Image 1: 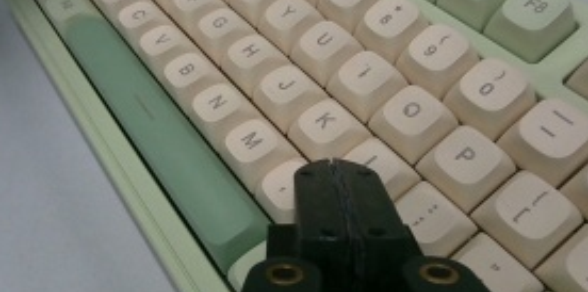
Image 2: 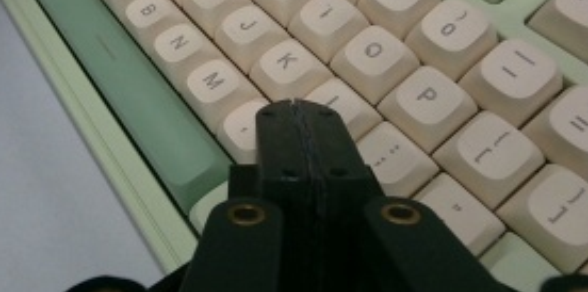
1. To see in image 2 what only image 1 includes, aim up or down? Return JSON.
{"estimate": "up"}
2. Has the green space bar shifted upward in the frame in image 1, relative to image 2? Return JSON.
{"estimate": "no"}
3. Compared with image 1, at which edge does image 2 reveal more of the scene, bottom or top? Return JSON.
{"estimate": "bottom"}
